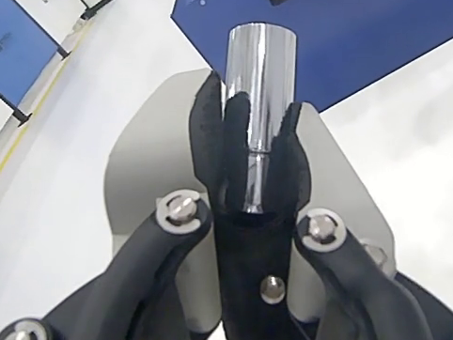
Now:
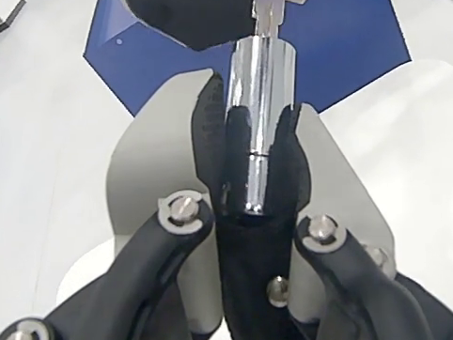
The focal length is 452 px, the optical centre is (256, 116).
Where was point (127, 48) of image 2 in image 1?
[210, 7]
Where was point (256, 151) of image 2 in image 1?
moved
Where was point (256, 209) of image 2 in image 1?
moved
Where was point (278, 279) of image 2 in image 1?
moved
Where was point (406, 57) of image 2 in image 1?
out of view
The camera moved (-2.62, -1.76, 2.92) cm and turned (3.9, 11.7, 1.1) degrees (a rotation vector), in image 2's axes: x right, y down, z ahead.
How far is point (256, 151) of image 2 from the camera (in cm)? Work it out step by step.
Same point in image 1: it moved, so can't triangulate
Depth ~ 11.1 cm
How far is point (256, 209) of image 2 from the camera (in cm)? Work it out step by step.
Same point in image 1: it moved, so can't triangulate
Depth ~ 10.5 cm
